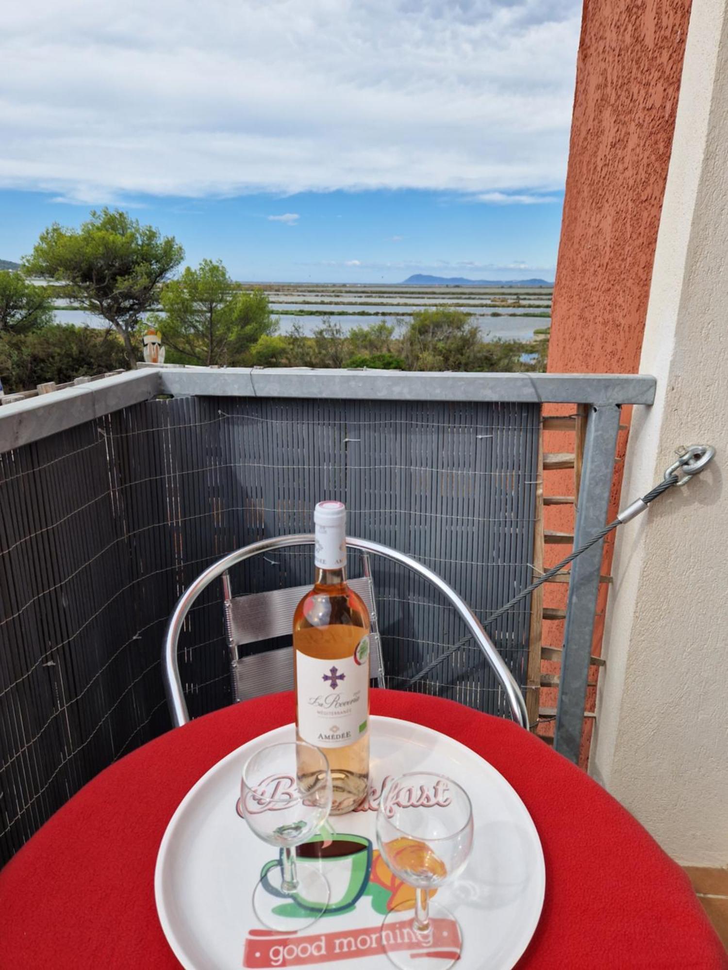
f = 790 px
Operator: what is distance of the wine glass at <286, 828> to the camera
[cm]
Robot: about 68.9 cm
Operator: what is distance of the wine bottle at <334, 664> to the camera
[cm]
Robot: about 72.2 cm
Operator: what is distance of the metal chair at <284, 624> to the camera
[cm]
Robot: about 124.5 cm
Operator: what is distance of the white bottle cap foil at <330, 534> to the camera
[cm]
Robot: about 68.4 cm
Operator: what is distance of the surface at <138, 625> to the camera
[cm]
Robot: about 139.5 cm
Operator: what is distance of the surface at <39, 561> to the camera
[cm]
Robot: about 108.9 cm
